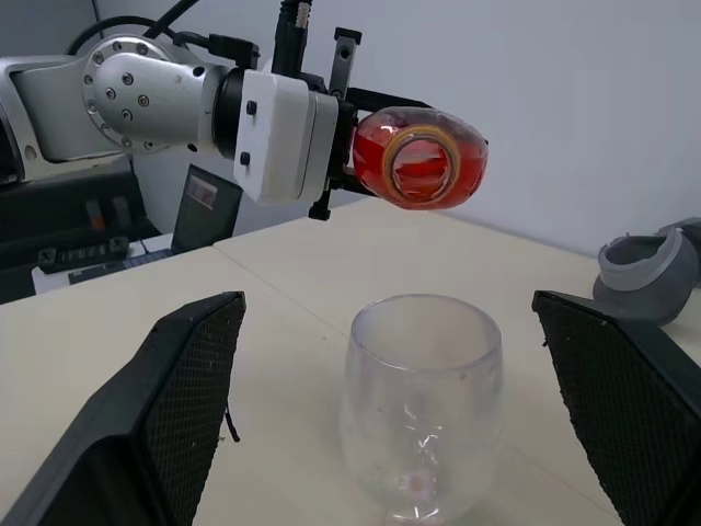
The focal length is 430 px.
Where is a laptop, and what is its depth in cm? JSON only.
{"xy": [210, 199], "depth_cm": 99.7}
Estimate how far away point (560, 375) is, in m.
0.094
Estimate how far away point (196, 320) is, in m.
0.077
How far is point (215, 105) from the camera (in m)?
0.225
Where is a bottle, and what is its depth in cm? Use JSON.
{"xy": [420, 158], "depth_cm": 17.2}
